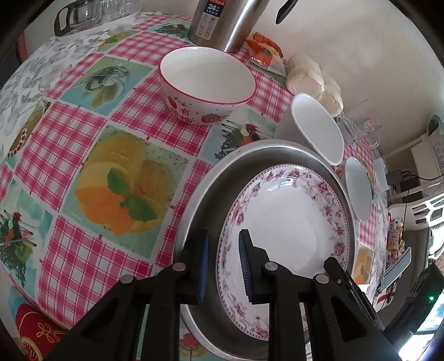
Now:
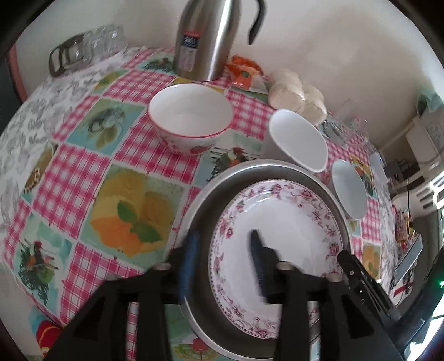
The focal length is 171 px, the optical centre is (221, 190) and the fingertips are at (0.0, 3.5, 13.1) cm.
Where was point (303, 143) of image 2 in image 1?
[319, 133]
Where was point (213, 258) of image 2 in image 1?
[222, 249]
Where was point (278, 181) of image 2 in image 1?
[298, 167]
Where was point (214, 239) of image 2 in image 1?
[226, 226]
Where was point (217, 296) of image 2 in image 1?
[222, 294]
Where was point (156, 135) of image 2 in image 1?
[163, 97]
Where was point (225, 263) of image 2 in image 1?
[231, 254]
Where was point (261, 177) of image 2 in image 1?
[279, 160]
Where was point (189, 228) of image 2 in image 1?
[196, 210]
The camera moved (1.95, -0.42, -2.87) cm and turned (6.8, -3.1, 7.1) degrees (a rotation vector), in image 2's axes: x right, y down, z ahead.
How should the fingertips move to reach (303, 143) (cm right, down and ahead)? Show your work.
In image 1: (319, 133)
Lens distortion: too large to triangulate
Depth: about 27.1 cm
Right of the camera: about 14.7 cm
Down from the camera: about -8.3 cm
From the fingertips = (right, down, depth) - fingertips = (14.7, -8.3, 27.1) - (0.0, 3.5, 13.1) = (14.7, -11.8, 14.0) cm
Would closing now pinch that exact spot? no
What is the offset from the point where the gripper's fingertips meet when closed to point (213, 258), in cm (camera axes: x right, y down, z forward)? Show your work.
In image 1: (222, 249)
Lens distortion: small
With the camera's turn undone = (222, 249) rotated by (-6.8, 3.1, -7.1) degrees = (241, 272)
Shift in x = 241 - 213 = 28 px
Pixels from centre = 241 - 221 = 20 px
Depth = (focal length * move right - pixels from centre * move ahead) / shift = (171 * 1.95 - 20 * (-2.87)) / 28 = (333.45 - (-57.4)) / 28 = 390.85 / 28 = 14.0 cm
Right of the camera: about -0.7 cm
Down from the camera: about 5.8 cm
From the fingertips = (right, down, depth) - fingertips = (-0.7, 5.8, 14.0) - (0.0, 3.5, 13.1) = (-0.7, 2.3, 0.9) cm
Would closing now pinch that exact spot? no
